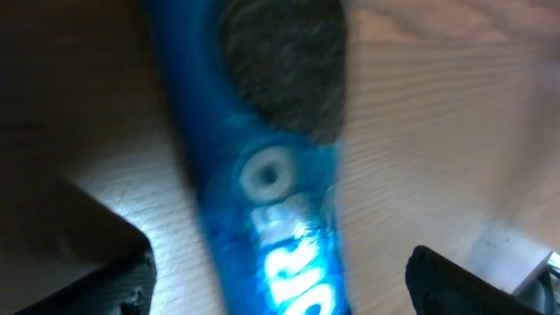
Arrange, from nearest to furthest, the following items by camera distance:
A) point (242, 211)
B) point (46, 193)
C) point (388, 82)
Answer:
1. point (46, 193)
2. point (242, 211)
3. point (388, 82)

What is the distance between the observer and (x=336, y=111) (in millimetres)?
123

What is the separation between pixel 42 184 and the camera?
74mm

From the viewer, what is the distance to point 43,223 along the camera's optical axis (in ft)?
0.252

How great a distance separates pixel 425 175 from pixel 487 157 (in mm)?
88

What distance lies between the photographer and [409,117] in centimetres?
15.5

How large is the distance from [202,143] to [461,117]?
0.168 metres

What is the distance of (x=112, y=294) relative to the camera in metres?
0.078

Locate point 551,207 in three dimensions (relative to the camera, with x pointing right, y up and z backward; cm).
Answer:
(41.1, -7.6, -45.4)

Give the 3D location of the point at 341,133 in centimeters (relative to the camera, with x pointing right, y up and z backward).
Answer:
(2.6, 1.0, -12.9)

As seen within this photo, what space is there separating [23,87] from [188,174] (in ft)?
0.151

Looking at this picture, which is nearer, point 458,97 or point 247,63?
point 247,63

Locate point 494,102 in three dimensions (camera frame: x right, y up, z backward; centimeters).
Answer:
(15.0, 3.9, -20.9)

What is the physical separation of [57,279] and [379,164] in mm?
138

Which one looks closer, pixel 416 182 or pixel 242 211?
pixel 242 211

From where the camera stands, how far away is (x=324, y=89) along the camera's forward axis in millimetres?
115

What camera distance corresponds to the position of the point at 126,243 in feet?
0.302

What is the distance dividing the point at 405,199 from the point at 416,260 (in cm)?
10.0

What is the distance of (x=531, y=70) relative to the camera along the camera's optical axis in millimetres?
227

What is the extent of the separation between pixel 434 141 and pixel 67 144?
17.9 centimetres

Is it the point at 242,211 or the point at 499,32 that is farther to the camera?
the point at 499,32

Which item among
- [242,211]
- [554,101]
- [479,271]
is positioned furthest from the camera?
[479,271]

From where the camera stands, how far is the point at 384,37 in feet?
0.407
